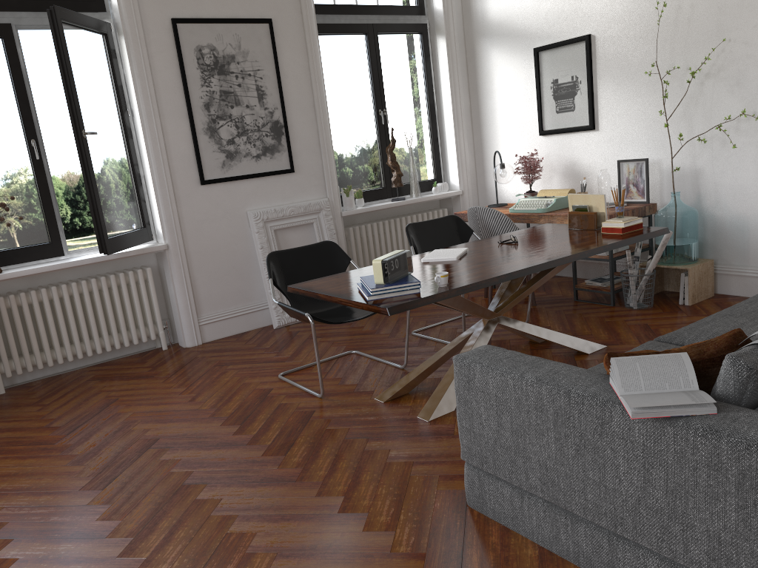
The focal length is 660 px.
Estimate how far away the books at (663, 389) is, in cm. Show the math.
Edges: (611, 358), (716, 412)
Real size ~ 34.6 cm
Size in pixels = sqrt((716 - 611)**2 + (412 - 358)**2) = 118 px
Distance from the camera = focal length * real size / size in pixels = 660 * 34.6 / 118 = 193.5 cm
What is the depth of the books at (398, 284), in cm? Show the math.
Edges: (363, 285), (417, 279)
Real size ~ 27.6 cm
Size in pixels = sqrt((417 - 363)**2 + (285 - 279)**2) = 54 px
Distance from the camera = focal length * real size / size in pixels = 660 * 27.6 / 54 = 337.3 cm
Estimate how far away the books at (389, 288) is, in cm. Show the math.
Edges: (359, 286), (420, 286)
Real size ~ 31.1 cm
Size in pixels = 420 - 359 = 61 px
Distance from the camera = focal length * real size / size in pixels = 660 * 31.1 / 61 = 336.5 cm
